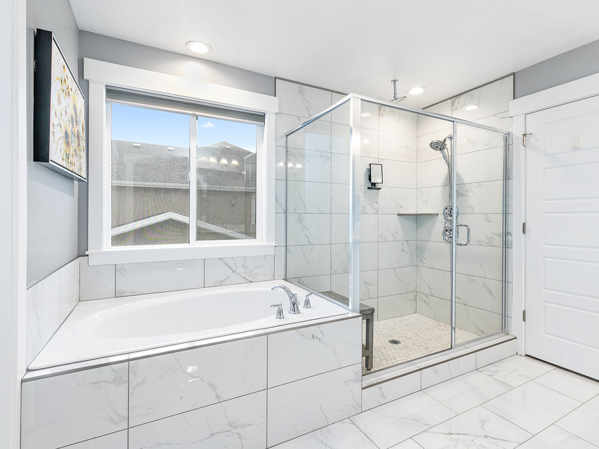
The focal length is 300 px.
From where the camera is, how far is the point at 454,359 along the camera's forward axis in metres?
2.21

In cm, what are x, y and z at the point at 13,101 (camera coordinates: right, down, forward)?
(-101, -43, 108)

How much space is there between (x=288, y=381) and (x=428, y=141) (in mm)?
2063

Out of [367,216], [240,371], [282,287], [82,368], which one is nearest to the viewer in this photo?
[82,368]

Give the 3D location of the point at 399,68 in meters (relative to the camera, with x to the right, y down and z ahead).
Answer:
(0.84, -1.31, 2.51)

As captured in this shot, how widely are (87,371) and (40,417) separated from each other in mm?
207

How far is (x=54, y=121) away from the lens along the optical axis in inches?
53.7

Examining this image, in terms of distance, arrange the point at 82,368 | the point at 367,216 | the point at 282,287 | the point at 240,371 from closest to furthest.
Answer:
the point at 82,368, the point at 240,371, the point at 282,287, the point at 367,216

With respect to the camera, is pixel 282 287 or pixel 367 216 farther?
pixel 367 216

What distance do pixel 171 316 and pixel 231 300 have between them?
43cm

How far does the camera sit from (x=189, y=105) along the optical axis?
237 centimetres

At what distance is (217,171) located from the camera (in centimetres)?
255

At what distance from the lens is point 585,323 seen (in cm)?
214

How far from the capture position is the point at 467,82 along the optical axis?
274cm

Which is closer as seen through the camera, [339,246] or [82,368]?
[82,368]

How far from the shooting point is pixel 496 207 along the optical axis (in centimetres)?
261

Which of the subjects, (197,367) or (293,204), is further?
(293,204)

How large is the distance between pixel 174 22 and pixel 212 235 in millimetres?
1504

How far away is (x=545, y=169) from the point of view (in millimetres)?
2348

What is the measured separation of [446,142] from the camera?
7.90 ft

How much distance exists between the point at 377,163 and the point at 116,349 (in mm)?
2106

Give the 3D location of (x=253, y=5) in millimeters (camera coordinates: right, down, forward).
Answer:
(-271, -1296, 1787)

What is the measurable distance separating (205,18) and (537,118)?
260cm
